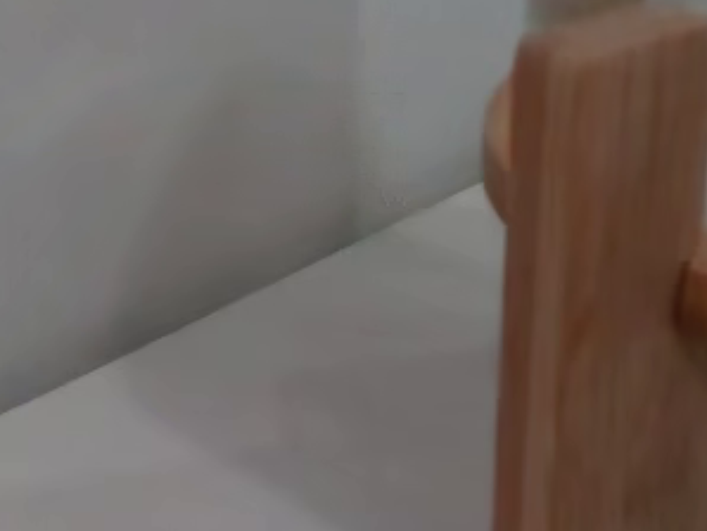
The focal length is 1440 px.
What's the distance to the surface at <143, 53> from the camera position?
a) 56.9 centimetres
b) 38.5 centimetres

b) 38.5 centimetres

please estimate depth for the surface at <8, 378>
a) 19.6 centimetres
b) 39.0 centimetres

b) 39.0 centimetres

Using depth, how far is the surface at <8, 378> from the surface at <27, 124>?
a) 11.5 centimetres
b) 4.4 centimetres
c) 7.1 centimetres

c) 7.1 centimetres

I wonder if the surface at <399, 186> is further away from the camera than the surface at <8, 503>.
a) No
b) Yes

b) Yes

